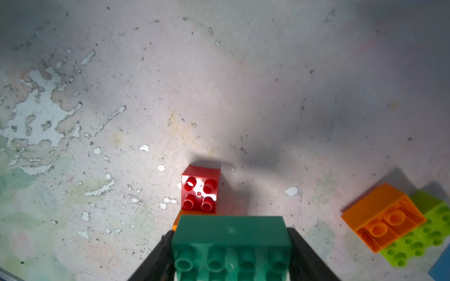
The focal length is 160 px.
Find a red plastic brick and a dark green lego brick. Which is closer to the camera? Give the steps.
Red plastic brick: pixel (199, 178), depth ≈ 13.2 cm
Dark green lego brick: pixel (224, 248), depth ≈ 7.7 cm
Comparison: 7.7 < 13.2
Answer: dark green lego brick
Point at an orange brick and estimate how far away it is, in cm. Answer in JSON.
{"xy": [385, 216], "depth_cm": 13.1}
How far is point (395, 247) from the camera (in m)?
0.137
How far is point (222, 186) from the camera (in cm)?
15.8
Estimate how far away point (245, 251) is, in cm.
7.7
